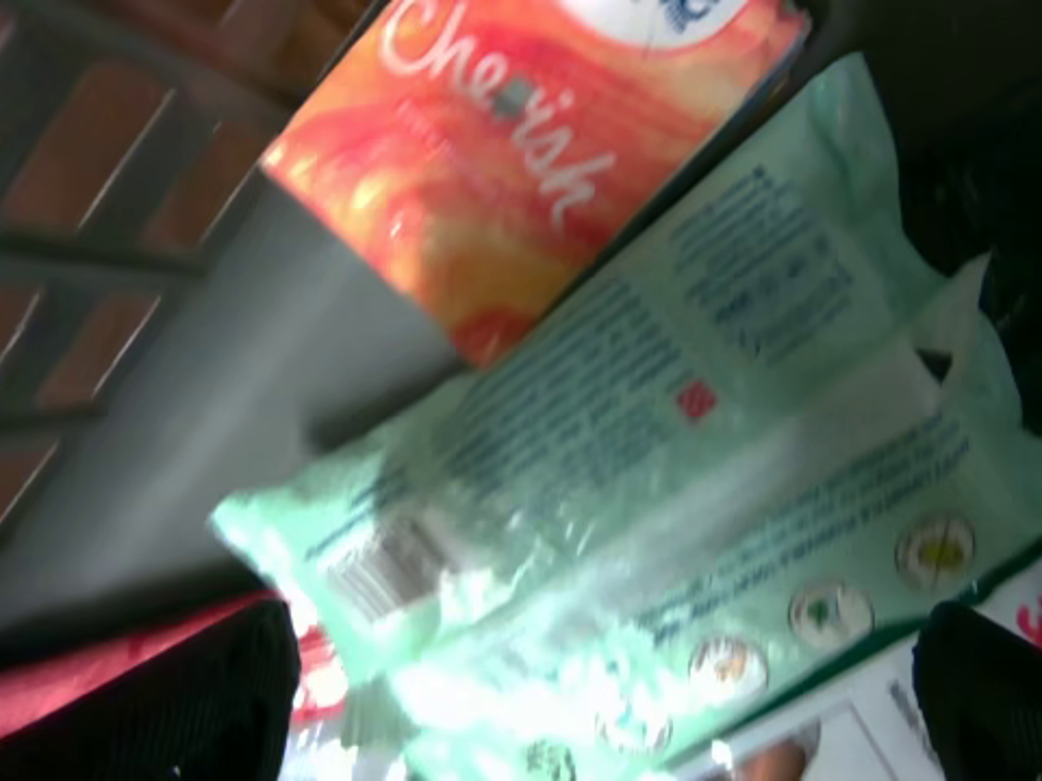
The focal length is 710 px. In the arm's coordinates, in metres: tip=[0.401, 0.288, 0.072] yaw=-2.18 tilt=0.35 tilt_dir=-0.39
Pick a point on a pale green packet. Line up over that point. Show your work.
Pale green packet: at (669, 387)
Spot straight below the gripper: (604, 585)
Error right in the picture: about 0.009 m
Error up in the picture: about 0.032 m
Picture right, in the arm's axes = (cos(yaw), sin(yaw)) = (cos(-2.18), sin(-2.18)) = (-0.572, -0.820)
Picture up, in the arm's axes = (-sin(yaw), cos(yaw)) = (0.820, -0.572)
Move = error right * picture right + error up * picture up = 0.009 * (-0.572, -0.820) + 0.032 * (0.820, -0.572) = (0.021, -0.026) m
Target = tip + move = (0.401, 0.288) + (0.021, -0.026) = (0.422, 0.262) m
Length of the move = sqrt(0.021^2 + (-0.026)^2) = 0.033 m
Already lined up (within 0.02 m)? 0.033 >= 0.02, so no
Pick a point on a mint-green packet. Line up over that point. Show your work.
Mint-green packet: at (736, 469)
Spot straight below the gripper: (604, 585)
Error right in the picture: about 0.020 m
Error up in the picture: about 0.020 m
Picture right, in the arm's axes = (cos(yaw), sin(yaw)) = (cos(-2.18), sin(-2.18)) = (-0.572, -0.820)
Picture up, in the arm's axes = (-sin(yaw), cos(yaw)) = (0.820, -0.572)
Move = error right * picture right + error up * picture up = 0.020 * (-0.572, -0.820) + 0.020 * (0.820, -0.572) = (0.005, -0.028) m
Target = tip + move = (0.401, 0.288) + (0.005, -0.028) = (0.406, 0.260) m
Length of the move = sqrt(0.005^2 + (-0.028)^2) = 0.028 m
Already lined up (within 0.02 m)? 0.028 >= 0.02, so no
